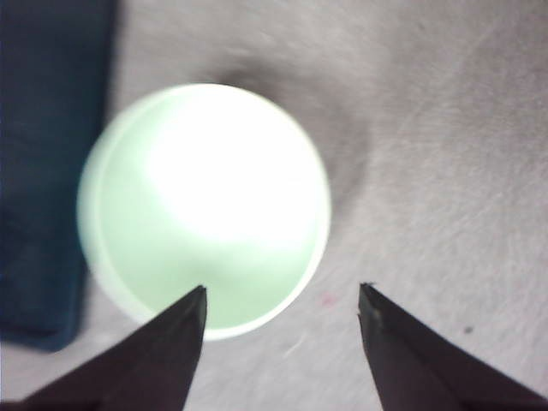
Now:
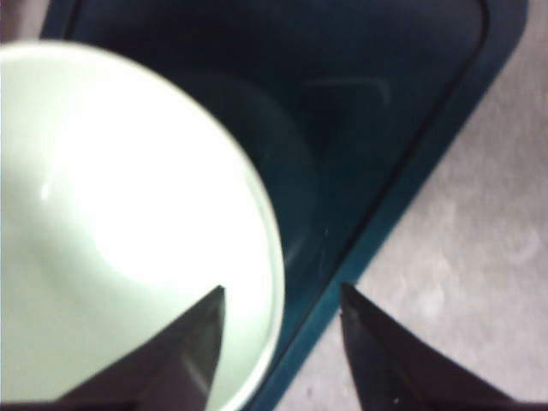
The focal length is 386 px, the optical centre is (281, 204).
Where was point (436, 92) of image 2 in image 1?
[84, 42]
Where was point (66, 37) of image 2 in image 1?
out of view
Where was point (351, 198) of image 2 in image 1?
[70, 114]
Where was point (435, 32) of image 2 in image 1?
[71, 16]
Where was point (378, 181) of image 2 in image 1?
[79, 99]
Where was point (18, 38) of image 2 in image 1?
out of view
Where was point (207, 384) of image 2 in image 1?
on the gripper
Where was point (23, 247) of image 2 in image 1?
out of view
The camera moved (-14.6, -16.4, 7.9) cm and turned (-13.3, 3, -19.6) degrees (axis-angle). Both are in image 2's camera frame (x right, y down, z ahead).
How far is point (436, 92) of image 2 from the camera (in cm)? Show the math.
Same point in image 1: (84, 42)
Lens distortion: small
With the camera's turn undone = (84, 42) rotated by (13.3, -3, 19.6) degrees = (119, -159)
Disparity in x = 119 - 436 = -317 px
Pixels from centre = 119 - 281 = -162 px
Depth = (focal length * move right - pixels from centre * move ahead) / disparity = (386 * (-14.6) - (-162) * 7.9) / (-317) = (-5635.6 - (-1279.8)) / (-317) = -4355.8 / (-317) = 13.7 cm
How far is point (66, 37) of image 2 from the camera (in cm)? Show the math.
Same point in image 1: out of view, so can't triangulate
Depth: about 15.4 cm
